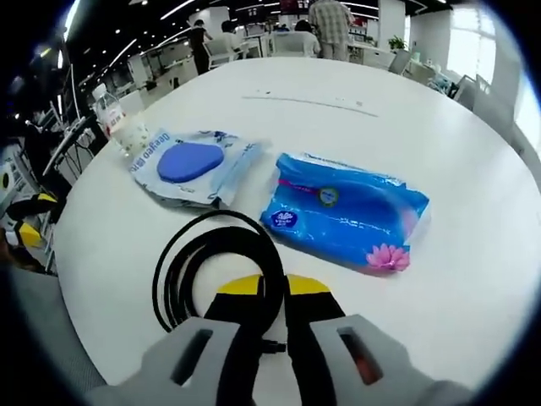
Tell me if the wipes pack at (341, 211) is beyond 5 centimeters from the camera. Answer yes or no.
yes
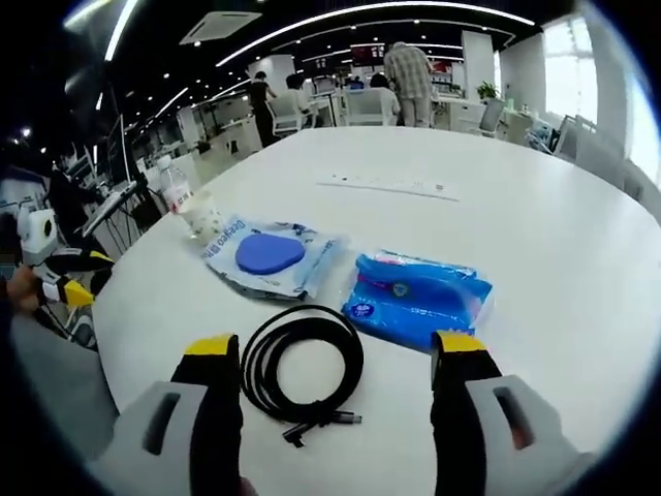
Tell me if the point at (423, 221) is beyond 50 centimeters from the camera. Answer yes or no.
no
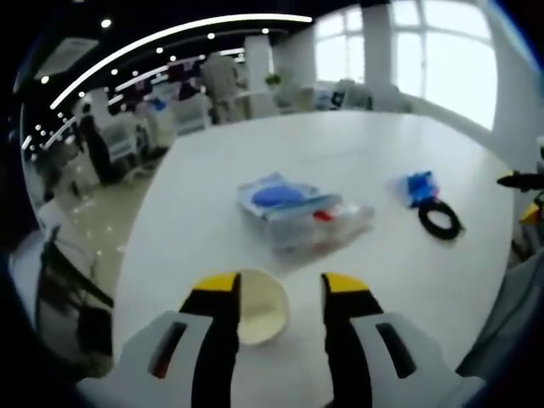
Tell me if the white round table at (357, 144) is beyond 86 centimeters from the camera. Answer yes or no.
no
